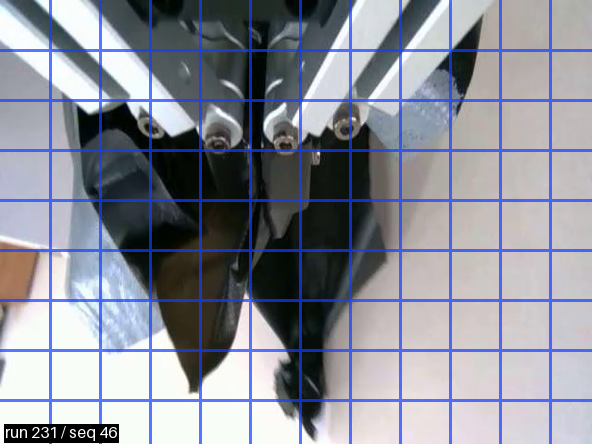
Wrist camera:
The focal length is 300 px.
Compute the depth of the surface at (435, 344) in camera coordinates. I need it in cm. Roughly 33.9 cm.
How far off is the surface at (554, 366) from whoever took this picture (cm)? It's 27.4 cm away.
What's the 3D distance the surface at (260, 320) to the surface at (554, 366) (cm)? I get 38.4 cm.
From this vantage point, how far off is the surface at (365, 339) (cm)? The camera is 39.1 cm from the surface at (365, 339).
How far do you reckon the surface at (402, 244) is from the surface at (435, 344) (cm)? They're about 9.7 cm apart.
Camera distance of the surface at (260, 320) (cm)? That's 51.3 cm.
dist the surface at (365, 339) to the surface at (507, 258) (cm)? roughly 17.6 cm
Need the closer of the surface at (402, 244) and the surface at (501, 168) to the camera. The surface at (501, 168), I think.
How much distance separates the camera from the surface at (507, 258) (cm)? 31.3 cm, roughly.
